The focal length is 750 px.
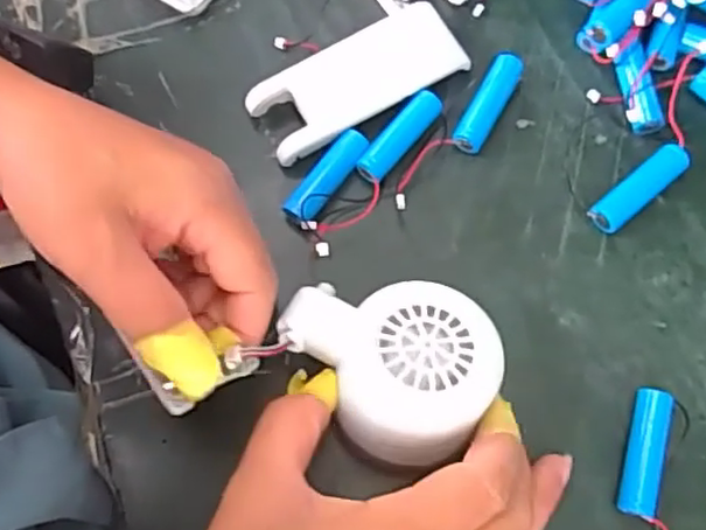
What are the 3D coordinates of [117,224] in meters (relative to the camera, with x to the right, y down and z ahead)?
(-0.078, -0.013, 0.249)

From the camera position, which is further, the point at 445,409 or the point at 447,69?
the point at 447,69

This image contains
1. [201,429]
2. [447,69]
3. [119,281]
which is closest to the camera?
[119,281]

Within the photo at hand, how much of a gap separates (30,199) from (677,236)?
10.76 inches

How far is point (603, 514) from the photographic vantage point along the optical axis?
30.7cm

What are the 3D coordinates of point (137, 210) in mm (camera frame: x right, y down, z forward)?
(-73, -18, 256)

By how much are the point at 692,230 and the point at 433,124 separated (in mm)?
129

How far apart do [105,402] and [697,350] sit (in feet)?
0.846

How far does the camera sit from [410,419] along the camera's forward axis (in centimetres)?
26.3

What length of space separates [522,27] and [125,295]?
246mm

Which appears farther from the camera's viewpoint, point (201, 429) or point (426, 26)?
point (426, 26)

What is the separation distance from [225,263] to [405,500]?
10.2cm

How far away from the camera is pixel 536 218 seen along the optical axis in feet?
1.140

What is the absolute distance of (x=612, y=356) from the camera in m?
0.328

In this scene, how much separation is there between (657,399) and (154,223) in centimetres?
21.1

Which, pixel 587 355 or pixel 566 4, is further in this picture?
pixel 566 4

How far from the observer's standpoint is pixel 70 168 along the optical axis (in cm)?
25.6

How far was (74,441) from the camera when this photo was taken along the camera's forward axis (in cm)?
34.4

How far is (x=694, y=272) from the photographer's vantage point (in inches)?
13.35

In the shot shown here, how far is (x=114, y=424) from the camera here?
32.2cm

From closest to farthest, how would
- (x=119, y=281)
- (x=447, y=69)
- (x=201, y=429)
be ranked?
(x=119, y=281), (x=201, y=429), (x=447, y=69)

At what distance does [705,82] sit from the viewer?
0.357 m

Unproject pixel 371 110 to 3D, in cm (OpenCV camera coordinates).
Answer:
(0.9, -7.2, 35.3)
